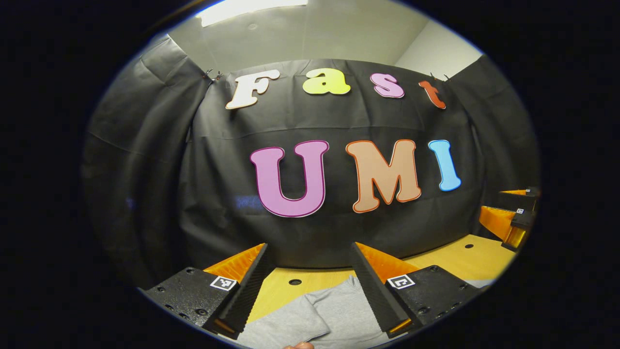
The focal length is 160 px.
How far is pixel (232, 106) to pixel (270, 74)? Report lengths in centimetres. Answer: approximately 31.2 cm
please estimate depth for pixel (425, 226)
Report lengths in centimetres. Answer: approximately 49.3 cm
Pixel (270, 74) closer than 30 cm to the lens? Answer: no
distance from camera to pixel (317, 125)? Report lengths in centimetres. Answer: approximately 60.4 cm
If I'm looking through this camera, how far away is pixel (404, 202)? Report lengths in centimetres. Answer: approximately 54.2 cm
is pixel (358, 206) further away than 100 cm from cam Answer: no
